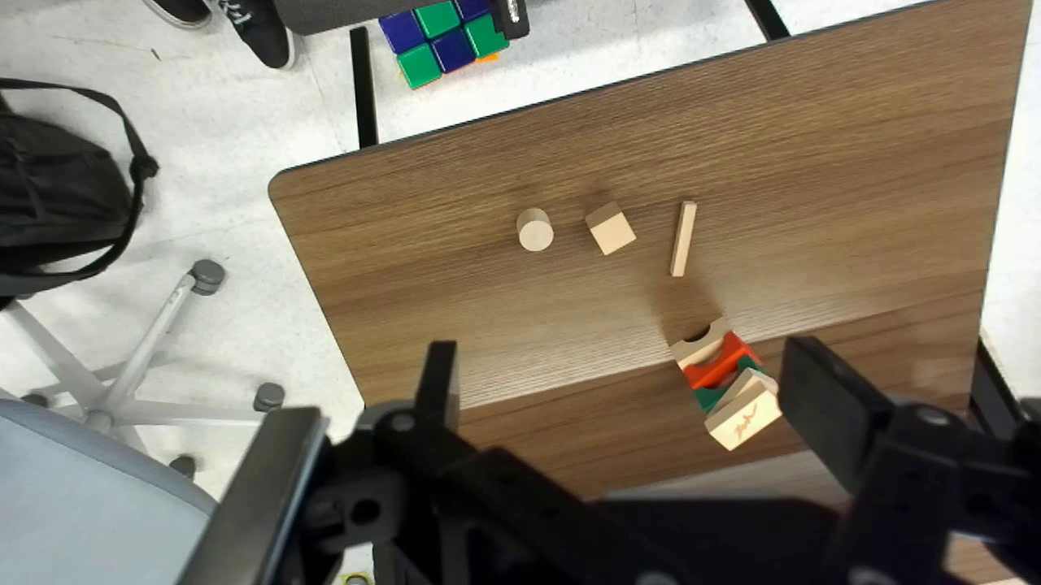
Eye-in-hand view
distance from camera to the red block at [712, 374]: 56 centimeters
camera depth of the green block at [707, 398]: 55 centimeters
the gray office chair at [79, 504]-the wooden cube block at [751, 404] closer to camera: the wooden cube block
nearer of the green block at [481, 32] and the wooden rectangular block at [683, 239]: the wooden rectangular block
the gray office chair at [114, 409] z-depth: 122 centimeters
